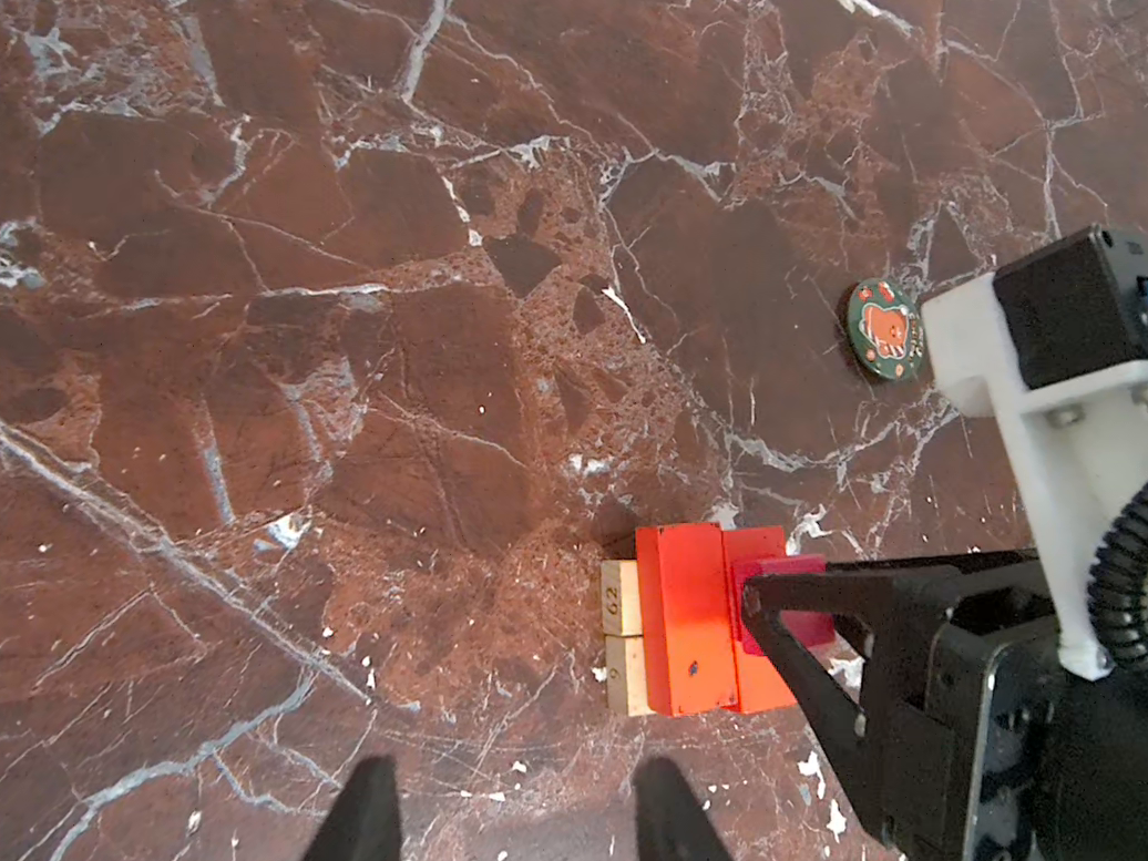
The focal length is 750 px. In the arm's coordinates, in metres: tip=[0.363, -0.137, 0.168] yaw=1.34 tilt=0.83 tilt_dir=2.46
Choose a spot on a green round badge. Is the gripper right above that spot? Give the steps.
Green round badge: at (883, 328)
Going straight down, the gripper lands at: (301, 682)
Gap right in the image ≈ 0.265 m
Gap up in the image ≈ 0.139 m
Image right, in the arm's axes = (cos(yaw), sin(yaw)) = (cos(1.34), sin(1.34)) = (0.229, 0.973)
Image up, in the arm's axes = (-sin(yaw), cos(yaw)) = (-0.973, 0.229)
Move = gap right * image right + gap up * image up = 0.265 * (0.229, 0.973) + 0.139 * (-0.973, 0.229) = (-0.075, 0.290) m
Goal = tip + move = (0.363, -0.137) + (-0.075, 0.290) = (0.288, 0.153) m
Distance to move = sqrt((-0.075)^2 + 0.290^2) = 0.300 m
Lined up (within 0.02 m)? 0.300 >= 0.02, so no
